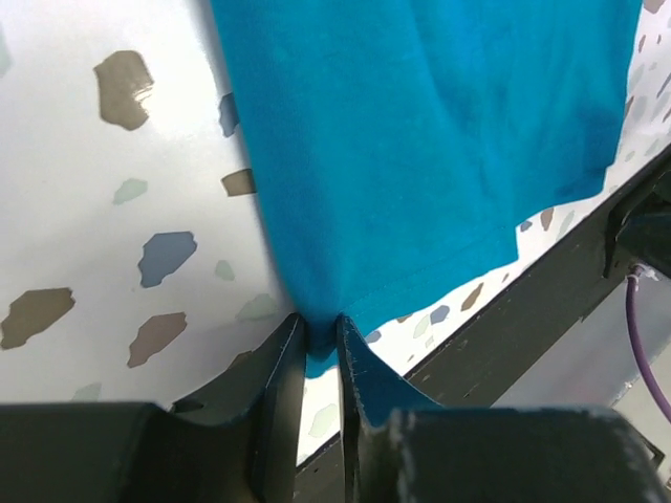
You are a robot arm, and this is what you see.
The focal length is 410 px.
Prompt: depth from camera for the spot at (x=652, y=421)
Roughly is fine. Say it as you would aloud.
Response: seventy-one inches

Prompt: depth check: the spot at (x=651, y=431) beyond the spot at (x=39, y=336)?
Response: yes

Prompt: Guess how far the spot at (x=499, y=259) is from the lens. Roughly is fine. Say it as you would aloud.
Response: eight inches

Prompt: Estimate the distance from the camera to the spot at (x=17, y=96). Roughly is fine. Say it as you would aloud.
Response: three inches

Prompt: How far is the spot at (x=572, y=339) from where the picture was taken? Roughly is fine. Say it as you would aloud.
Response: fourteen inches

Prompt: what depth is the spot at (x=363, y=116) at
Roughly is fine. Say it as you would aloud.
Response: five inches

